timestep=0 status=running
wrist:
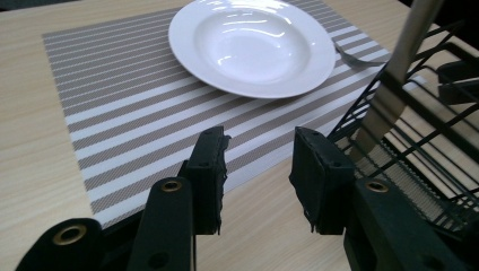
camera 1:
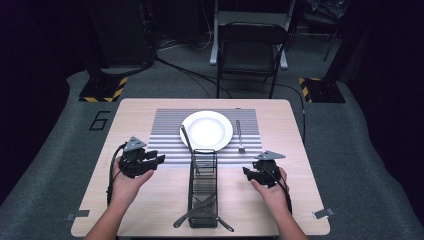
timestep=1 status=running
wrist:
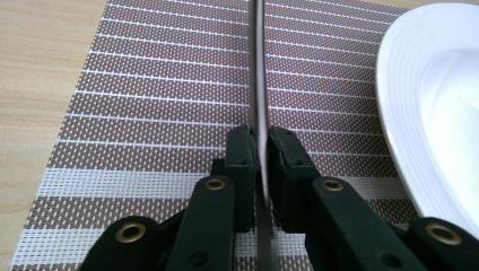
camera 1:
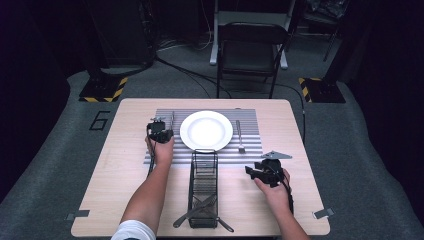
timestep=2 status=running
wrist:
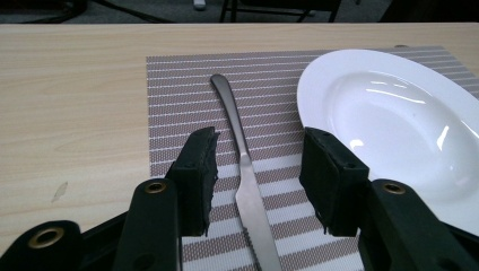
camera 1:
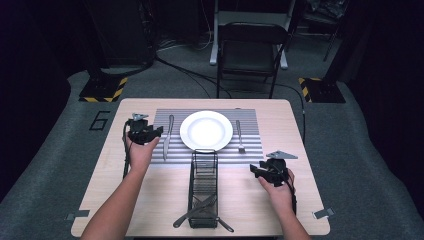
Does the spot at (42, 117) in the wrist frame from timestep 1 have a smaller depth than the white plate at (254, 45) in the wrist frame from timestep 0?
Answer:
Yep.
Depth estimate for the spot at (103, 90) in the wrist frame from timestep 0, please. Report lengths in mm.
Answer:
Approx. 276 mm.
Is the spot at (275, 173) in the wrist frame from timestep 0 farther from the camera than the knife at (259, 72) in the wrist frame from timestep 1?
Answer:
Yep.
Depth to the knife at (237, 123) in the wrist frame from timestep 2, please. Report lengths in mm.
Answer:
Approx. 233 mm.
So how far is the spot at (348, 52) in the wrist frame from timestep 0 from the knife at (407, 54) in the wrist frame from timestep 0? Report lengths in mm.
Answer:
Approx. 277 mm.
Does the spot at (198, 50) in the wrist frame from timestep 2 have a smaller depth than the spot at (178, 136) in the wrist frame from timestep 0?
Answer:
Nope.
